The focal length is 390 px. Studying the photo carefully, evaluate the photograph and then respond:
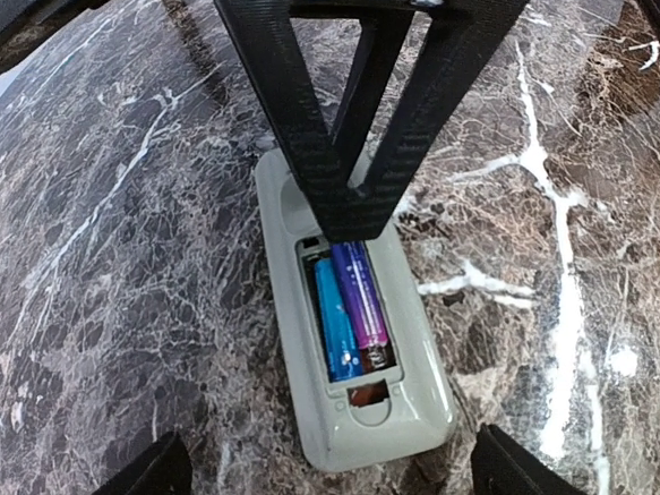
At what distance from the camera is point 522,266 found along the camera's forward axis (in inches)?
5.46

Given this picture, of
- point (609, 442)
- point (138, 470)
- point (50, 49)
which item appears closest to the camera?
point (138, 470)

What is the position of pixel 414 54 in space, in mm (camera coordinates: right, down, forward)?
(51, -115, 209)

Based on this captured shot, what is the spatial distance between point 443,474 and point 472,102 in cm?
17.0

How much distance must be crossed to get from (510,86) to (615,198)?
3.28 inches

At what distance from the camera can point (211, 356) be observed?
0.478 ft

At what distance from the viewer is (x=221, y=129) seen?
0.208 metres

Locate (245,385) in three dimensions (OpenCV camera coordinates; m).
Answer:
(-0.032, 0.052, 0.138)

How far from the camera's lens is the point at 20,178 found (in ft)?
0.793

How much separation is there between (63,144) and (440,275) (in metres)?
0.283

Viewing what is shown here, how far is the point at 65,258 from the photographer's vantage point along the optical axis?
0.187m

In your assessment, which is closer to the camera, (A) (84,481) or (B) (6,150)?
(A) (84,481)

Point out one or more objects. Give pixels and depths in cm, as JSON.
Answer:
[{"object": "remote control", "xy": [361, 427], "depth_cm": 10.5}]

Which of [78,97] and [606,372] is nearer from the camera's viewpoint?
[606,372]

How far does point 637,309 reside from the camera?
0.119 m

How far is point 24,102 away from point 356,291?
17.11 inches

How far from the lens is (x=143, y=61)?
0.276 metres

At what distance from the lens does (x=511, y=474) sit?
0.227 ft
